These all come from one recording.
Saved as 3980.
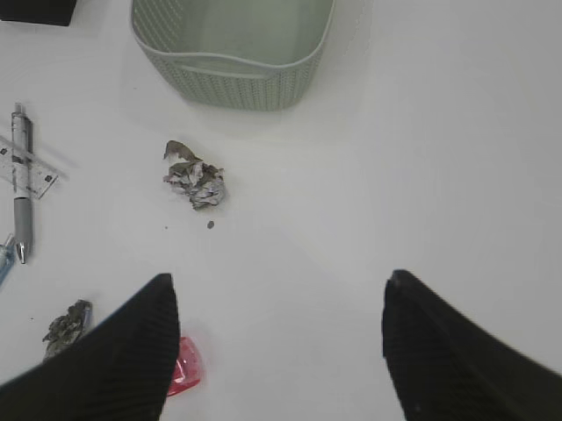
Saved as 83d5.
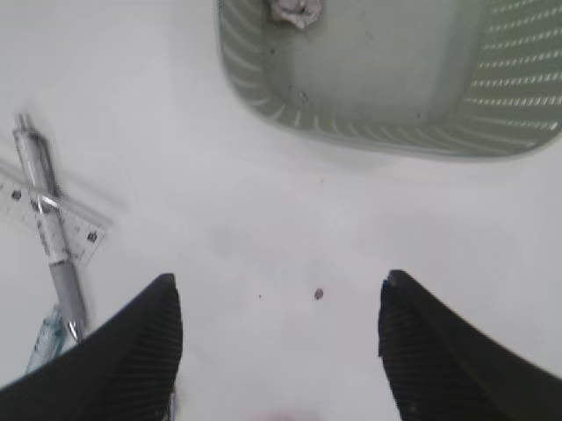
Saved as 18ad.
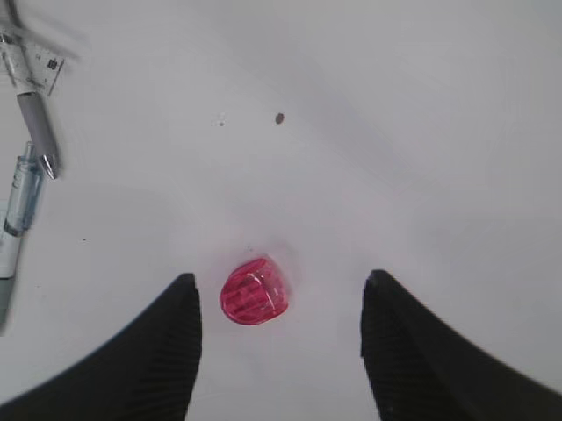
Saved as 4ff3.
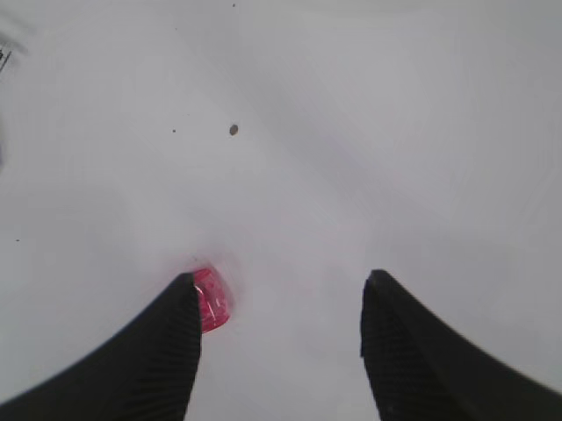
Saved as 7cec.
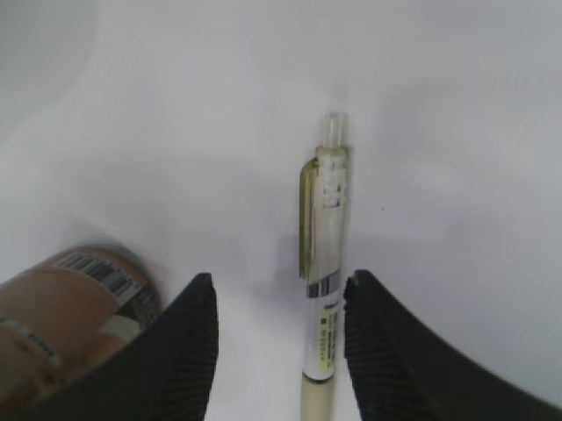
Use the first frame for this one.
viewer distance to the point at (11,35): 0.43 m
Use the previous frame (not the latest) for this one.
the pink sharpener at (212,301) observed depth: 0.27 m
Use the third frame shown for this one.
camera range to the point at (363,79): 0.27 m
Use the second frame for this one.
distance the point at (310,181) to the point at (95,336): 0.19 m
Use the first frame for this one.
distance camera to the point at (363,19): 0.43 m
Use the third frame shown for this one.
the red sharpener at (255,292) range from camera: 0.28 m
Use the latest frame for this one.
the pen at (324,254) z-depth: 0.14 m
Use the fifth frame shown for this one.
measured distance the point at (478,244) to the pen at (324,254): 0.05 m
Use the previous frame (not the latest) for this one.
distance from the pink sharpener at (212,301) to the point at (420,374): 0.21 m
